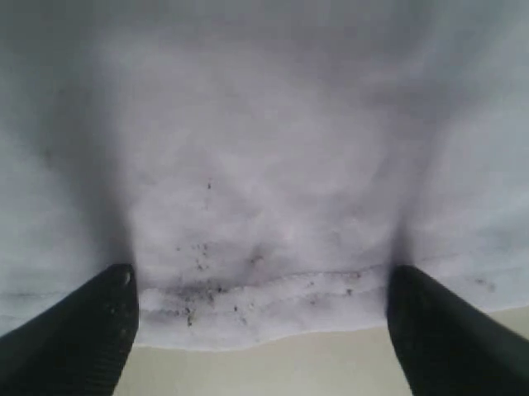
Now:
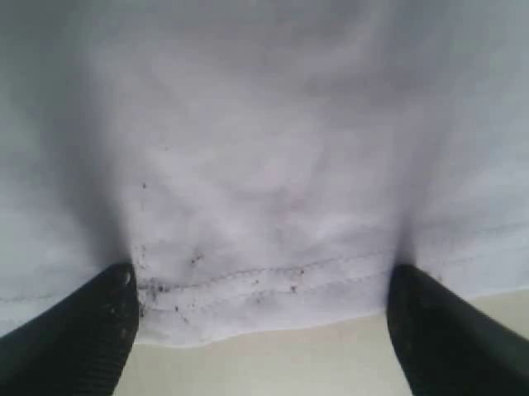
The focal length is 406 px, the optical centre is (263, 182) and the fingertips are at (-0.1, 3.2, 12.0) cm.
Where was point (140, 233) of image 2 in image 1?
[202, 231]
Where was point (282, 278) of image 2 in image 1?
[338, 281]
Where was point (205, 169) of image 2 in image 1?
[269, 172]
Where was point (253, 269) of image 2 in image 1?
[309, 271]
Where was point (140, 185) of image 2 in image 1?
[204, 185]
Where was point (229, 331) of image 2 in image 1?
[284, 331]
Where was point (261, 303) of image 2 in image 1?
[315, 304]
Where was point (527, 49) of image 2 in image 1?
out of view
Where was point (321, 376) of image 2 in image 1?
[367, 378]
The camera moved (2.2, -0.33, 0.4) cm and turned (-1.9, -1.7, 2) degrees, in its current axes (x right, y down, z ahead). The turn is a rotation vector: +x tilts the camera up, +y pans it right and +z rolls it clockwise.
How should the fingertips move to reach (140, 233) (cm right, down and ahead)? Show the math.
Match in image 1: (202, 231)
Lens distortion: small
With the camera's turn undone = (202, 231) rotated by (1.9, 1.7, -2) degrees = (216, 219)
Shift in x = 216 − 140 = 76 px
Pixels from centre = 216 − 263 = -47 px
Depth = (focal length × move right − pixels from centre × move ahead) / shift = (406 × 2.2 − (-47) × 0.4) / 76 = (893.2 − (-18.8)) / 76 = 912 / 76 = 12.0 cm
Right of the camera = (x − centre x) × depth / focal length = (140 − 263) × 12.0 / 406 = -3.6 cm
Down from the camera = (y − centre y) × depth / focal length = (233 − 182) × 12.0 / 406 = 1.5 cm
Offset = (right, down, depth) − fingertips = (-3.6, 1.5, 12.0) − (-0.1, 3.2, 12.0) = (-3.5, -1.7, 0.0) cm
Between the fingers? maybe
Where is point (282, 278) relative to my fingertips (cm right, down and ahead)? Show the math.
Match in image 1: (338, 281)
Lens distortion: small
With the camera's turn undone = (338, 281) rotated by (1.9, 1.7, -2) degrees = (353, 265)
Shift in x = 353 − 282 = 71 px
Pixels from centre = 353 − 263 = 90 px
Depth = (focal length × move right − pixels from centre × move ahead) / shift = (406 × 2.2 − 90 × 0.4) / 71 = (893.2 − 36) / 71 = 857.2 / 71 = 12.1 cm
Right of the camera = (x − centre x) × depth / focal length = (282 − 263) × 12.1 / 406 = 0.6 cm
Down from the camera = (y − centre y) × depth / focal length = (278 − 182) × 12.1 / 406 = 2.9 cm
Offset = (right, down, depth) − fingertips = (0.6, 2.9, 12.1) − (-0.1, 3.2, 12.0) = (0.7, -0.3, 0.1) cm
Between the fingers? yes
